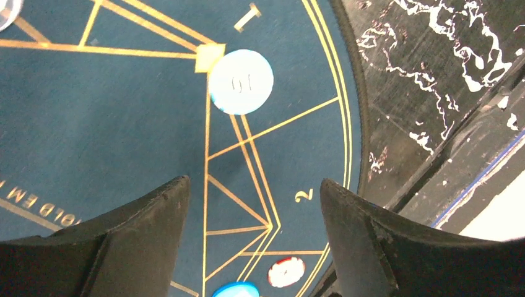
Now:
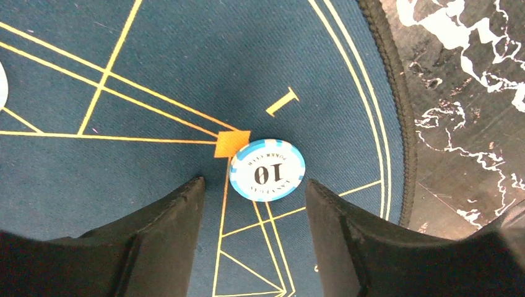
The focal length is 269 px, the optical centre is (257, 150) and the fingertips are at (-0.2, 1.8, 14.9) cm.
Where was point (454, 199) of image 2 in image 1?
[404, 121]
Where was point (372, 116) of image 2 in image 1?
[320, 32]
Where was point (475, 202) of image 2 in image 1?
[422, 124]
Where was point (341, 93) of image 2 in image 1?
[293, 10]
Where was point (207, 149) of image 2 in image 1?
[189, 63]
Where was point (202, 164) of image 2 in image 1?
[186, 78]
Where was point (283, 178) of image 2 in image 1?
[255, 88]
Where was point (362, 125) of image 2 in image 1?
[314, 40]
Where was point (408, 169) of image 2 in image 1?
[359, 85]
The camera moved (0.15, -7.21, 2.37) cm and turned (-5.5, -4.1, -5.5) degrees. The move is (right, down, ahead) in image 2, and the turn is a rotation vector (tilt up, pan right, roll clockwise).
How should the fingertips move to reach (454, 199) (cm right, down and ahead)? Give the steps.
In image 1: (404, 121)
Lens distortion: small
Without the rotation = (404, 121) rotated by (5.5, 4.1, 5.5) degrees = (436, 109)
Parallax in y = 109 - 199 = -90 px
Pixels from centre = 109 - 150 = -41 px
Depth = (focal length × move down - pixels from centre × move ahead) / parallax = (269 × (-7.21) - (-41) × 2.37) / (-90) = (-1939.49 - (-97.17)) / (-90) = -1842.32 / (-90) = 20.5 cm
Right of the camera ≈ 15.3 cm
Down from the camera ≈ 3.7 cm
From the fingertips = (right, down, depth) - fingertips = (15.3, 3.7, 20.5) - (-0.2, 1.8, 14.9) = (15.5, 1.9, 5.6) cm
Would closing now pinch that exact spot? no
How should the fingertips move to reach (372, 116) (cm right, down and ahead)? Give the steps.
In image 1: (320, 32)
Lens distortion: small
Without the rotation = (320, 32) rotated by (5.5, 4.1, 5.5) degrees = (357, 5)
Parallax in y = 5 - 116 = -111 px
Pixels from centre = 5 - 150 = -145 px
Depth = (focal length × move down - pixels from centre × move ahead) / parallax = (269 × (-7.21) - (-145) × 2.37) / (-111) = (-1939.49 - (-343.65)) / (-111) = -1595.84 / (-111) = 14.4 cm
Right of the camera = (x - centre x) × depth / focal length = (372 - 257) × 14.4 / 269 = 6.2 cm
Down from the camera = (y - centre y) × depth / focal length = (116 - 150) × 14.4 / 269 = -1.8 cm
From the fingertips = (right, down, depth) - fingertips = (6.2, -1.8, 14.4) - (-0.2, 1.8, 14.9) = (6.4, -3.6, -0.5) cm
Would closing now pinch that exact spot? no
